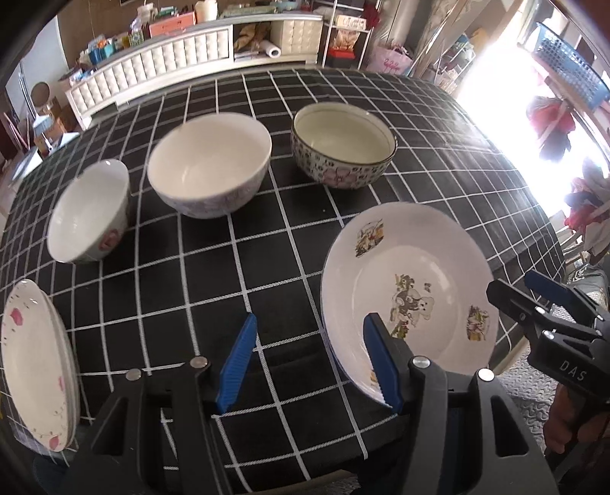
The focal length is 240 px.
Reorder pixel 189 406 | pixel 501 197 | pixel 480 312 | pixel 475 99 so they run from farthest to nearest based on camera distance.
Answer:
pixel 475 99 > pixel 501 197 > pixel 480 312 > pixel 189 406

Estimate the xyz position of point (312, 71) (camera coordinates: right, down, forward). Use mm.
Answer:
(8, -377, 371)

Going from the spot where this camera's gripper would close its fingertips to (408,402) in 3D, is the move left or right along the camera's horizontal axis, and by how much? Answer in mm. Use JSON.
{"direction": "right", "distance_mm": 32}

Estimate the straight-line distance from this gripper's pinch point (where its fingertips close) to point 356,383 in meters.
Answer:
0.059

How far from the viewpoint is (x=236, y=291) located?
18.6cm

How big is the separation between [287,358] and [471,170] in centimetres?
39.2

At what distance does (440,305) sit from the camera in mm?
194

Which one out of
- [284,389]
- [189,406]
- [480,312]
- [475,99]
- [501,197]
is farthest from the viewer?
[475,99]

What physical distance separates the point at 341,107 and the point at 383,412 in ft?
1.016

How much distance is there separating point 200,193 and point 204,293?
0.307 feet

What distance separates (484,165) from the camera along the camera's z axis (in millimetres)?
322

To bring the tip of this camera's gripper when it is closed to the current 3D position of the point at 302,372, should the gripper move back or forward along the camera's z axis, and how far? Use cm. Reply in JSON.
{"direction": "forward", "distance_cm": 3.6}

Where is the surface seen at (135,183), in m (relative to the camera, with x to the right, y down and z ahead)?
(-0.210, -0.087, 0.217)

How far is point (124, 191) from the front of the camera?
150 millimetres

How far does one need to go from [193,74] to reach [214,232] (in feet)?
5.047

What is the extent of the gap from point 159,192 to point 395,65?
6.033 ft

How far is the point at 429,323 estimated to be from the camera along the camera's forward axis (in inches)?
7.32

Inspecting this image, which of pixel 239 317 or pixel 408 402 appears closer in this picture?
pixel 408 402

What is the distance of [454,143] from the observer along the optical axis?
330 mm

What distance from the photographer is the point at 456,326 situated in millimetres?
187

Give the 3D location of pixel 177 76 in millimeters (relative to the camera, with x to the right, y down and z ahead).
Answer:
(-833, -1130, 974)

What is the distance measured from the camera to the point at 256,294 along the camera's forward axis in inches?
7.38

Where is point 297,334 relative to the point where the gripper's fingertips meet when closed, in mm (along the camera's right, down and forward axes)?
(-8, 28, 48)

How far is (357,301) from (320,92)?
35.0cm

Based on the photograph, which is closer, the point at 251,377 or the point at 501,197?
the point at 251,377

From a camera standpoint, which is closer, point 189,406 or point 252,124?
point 189,406

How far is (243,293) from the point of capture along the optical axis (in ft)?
0.611
